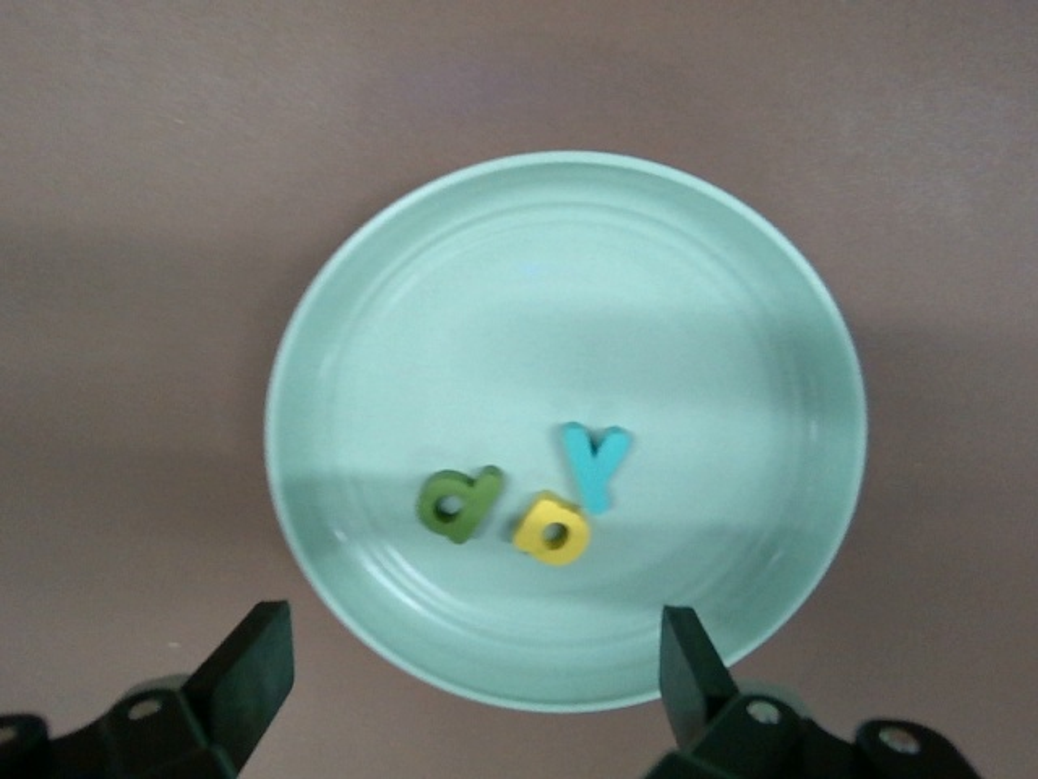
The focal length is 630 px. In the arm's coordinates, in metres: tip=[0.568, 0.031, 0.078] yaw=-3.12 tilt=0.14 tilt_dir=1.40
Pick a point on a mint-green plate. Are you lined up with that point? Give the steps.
Mint-green plate: pixel (536, 292)
Going straight down, the gripper lands at: (497, 503)
Error right in the picture ≈ 0.016 m
Error up in the picture ≈ 0.078 m
Picture right, in the arm's axes = (cos(yaw), sin(yaw)) = (cos(-3.12), sin(-3.12)) = (-1.000, -0.022)
Picture up, in the arm's axes = (-sin(yaw), cos(yaw)) = (0.022, -1.000)
Move = error right · picture right + error up · picture up = 0.016 · (-1.000, -0.022) + 0.078 · (0.022, -1.000) = (-0.014, -0.078) m
Goal = tip + move = (0.568, 0.031) + (-0.014, -0.078) = (0.554, -0.047) m
Distance to move = √((-0.014)² + (-0.078)²) = 0.079 m
Lined up (within 0.02 m)? 0.079 ≥ 0.02, so no
